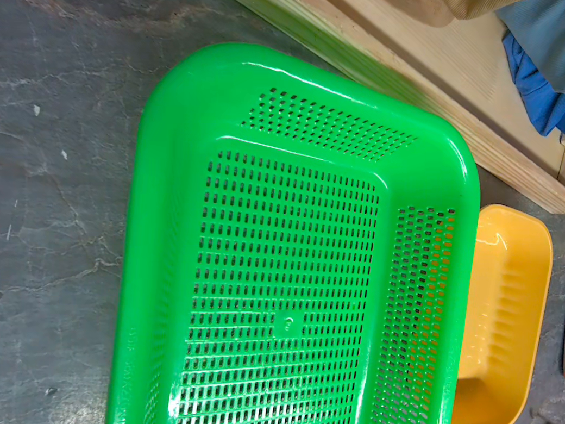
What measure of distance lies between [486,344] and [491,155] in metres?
0.243

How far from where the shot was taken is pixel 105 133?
305mm

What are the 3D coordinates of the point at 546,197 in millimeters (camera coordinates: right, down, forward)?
(358, -21, 434)

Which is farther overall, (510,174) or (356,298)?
(510,174)

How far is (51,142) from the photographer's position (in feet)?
0.971

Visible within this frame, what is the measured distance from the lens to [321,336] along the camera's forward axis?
358mm

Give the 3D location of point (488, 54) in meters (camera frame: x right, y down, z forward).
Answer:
(0.254, -0.184, 0.419)

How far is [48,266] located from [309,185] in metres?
0.200

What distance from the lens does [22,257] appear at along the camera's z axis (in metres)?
0.293

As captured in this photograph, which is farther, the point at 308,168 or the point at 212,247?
the point at 308,168

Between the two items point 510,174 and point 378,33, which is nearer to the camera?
point 378,33

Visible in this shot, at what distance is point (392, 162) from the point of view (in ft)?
1.133

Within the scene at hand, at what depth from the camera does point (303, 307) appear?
35.1 cm

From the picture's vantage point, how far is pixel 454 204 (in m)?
0.308

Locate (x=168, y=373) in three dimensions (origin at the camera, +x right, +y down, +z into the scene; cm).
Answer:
(-8.6, 12.1, 31.4)

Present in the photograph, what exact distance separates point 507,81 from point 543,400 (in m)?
0.474

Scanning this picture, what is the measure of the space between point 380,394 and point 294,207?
0.667ft

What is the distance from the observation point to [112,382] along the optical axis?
0.220 metres

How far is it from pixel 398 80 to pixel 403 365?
25.7cm

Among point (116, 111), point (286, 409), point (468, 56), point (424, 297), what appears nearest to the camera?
point (116, 111)

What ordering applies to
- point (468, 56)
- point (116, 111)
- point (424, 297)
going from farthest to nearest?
point (468, 56) > point (424, 297) > point (116, 111)

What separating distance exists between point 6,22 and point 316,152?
0.217m

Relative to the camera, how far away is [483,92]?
420 mm
